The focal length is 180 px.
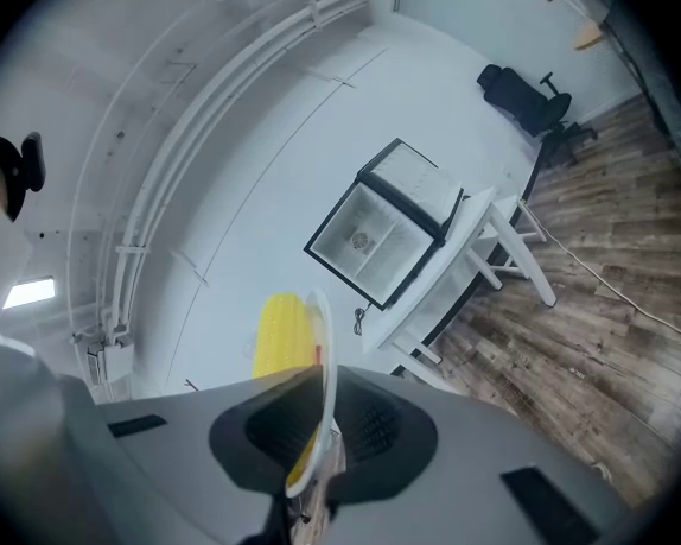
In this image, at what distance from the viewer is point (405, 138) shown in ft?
4.404

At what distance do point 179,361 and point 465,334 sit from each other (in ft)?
10.352

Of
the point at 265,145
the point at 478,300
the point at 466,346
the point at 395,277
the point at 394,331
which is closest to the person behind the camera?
the point at 394,331

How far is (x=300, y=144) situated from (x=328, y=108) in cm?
45.9

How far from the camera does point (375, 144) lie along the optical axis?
1363mm

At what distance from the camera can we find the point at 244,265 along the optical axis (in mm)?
1527

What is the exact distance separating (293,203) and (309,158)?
43.1 cm

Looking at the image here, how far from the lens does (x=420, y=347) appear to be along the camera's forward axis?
1217 mm

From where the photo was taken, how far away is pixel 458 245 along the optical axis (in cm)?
63.0

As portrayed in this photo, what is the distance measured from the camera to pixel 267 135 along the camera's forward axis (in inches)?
55.24

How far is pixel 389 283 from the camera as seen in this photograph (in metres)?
0.913

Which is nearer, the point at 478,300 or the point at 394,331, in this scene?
the point at 394,331

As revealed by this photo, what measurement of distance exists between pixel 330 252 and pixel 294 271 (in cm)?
61.6

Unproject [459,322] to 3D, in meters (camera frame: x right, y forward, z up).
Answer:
(0.989, 1.318, -0.405)

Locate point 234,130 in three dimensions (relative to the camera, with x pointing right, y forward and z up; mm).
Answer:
(-1075, 1401, 1496)

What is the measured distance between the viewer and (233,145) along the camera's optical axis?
1.418 meters

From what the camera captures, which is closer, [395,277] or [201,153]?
[395,277]
